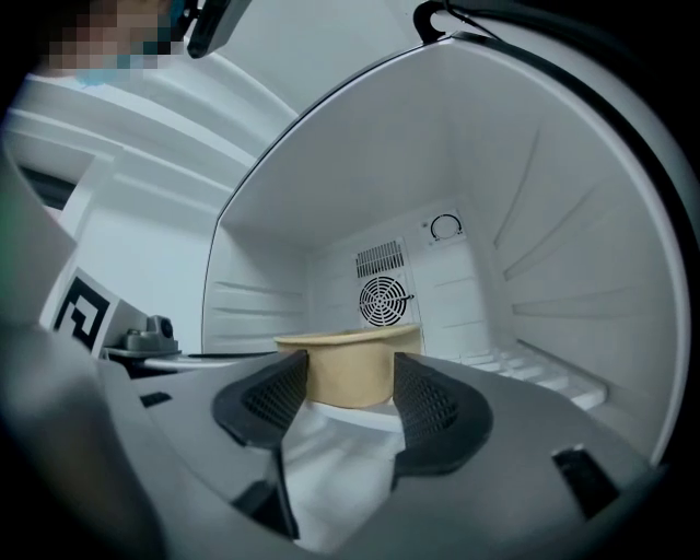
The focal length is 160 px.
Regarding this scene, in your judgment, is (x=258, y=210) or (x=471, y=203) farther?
(x=258, y=210)

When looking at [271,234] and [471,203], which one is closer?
[471,203]

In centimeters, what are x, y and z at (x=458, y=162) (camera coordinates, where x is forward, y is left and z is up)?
(15.8, -13.3, 13.9)

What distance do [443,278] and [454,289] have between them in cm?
2.2

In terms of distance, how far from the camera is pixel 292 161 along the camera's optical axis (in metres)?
0.16

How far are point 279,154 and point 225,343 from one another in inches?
10.42

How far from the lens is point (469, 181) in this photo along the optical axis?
0.16m

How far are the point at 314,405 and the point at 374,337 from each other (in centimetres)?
6.5

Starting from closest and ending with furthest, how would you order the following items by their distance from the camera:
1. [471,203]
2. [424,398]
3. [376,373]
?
1. [424,398]
2. [376,373]
3. [471,203]

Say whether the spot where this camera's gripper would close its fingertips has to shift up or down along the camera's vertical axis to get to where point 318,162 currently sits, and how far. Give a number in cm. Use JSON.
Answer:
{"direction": "up", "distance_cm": 18.2}

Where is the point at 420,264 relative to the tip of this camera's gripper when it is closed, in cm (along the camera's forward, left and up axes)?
(13.7, -11.5, 7.0)

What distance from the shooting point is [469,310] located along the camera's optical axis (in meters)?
0.19

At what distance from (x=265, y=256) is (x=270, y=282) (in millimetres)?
52

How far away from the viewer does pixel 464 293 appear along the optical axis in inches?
7.91

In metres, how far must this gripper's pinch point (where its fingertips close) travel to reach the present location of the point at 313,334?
0.24

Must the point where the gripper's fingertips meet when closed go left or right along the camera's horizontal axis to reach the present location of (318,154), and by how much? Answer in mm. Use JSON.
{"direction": "left", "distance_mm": 28}

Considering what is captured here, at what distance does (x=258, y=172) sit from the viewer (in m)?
0.17

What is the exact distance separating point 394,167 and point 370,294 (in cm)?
19.5

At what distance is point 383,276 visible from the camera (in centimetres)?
27.4

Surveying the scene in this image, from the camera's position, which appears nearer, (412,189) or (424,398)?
(424,398)

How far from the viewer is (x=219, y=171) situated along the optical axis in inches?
27.05

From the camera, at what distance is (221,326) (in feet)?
0.67

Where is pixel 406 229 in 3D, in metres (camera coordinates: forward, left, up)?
(0.265, -0.094, 0.078)

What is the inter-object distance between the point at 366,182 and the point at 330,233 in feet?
0.44

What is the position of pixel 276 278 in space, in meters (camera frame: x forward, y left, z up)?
(0.307, 0.146, -0.006)

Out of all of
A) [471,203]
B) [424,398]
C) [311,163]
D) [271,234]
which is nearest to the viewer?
[424,398]

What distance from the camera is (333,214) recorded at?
260 millimetres
